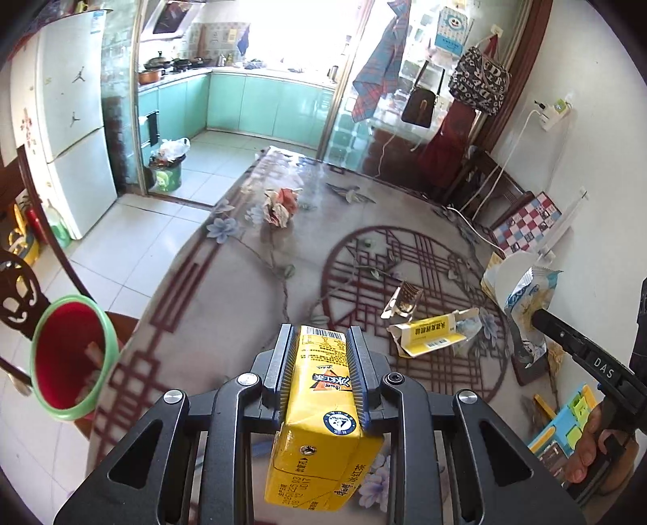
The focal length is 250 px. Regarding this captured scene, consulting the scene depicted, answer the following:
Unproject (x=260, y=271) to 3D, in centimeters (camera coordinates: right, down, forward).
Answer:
(-9.3, 1.0, 38.5)

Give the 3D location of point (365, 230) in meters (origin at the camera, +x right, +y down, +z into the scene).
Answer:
(0.099, -0.075, 0.523)

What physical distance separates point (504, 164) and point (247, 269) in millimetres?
1086

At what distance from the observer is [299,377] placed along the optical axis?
95 millimetres

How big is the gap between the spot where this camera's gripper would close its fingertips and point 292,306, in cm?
23.3

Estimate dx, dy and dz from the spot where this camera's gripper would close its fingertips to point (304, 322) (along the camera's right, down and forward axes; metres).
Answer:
(-0.020, 0.046, 0.217)

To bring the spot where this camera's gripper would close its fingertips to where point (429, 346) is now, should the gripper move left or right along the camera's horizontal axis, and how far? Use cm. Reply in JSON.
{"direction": "right", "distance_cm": 16.2}

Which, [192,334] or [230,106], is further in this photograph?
[230,106]

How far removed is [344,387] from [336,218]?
45.8 centimetres

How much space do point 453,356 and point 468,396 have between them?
36.8 centimetres

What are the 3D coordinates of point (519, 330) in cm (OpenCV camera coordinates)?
(17.2, 5.6, 15.7)

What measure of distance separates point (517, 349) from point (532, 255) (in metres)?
0.437

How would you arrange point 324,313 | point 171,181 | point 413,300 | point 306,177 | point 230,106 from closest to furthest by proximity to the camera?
point 324,313, point 413,300, point 306,177, point 171,181, point 230,106

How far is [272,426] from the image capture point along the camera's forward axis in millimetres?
68

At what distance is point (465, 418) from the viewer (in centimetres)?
5.7

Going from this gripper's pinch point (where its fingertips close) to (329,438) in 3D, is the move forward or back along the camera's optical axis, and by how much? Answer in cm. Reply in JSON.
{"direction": "back", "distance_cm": 6.1}

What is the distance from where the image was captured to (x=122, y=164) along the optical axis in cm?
129.8

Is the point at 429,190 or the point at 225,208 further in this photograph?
the point at 429,190

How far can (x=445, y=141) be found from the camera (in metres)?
0.941

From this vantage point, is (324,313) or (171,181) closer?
(324,313)

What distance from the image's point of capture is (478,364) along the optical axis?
36.4 cm

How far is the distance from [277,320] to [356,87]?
3.317 feet

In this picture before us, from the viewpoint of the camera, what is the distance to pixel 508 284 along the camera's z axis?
1.500 ft

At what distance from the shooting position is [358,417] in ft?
0.249

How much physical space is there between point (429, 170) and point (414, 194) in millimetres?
509

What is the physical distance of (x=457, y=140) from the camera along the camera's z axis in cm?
90.0

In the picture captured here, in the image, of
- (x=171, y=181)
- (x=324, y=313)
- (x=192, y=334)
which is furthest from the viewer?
(x=171, y=181)
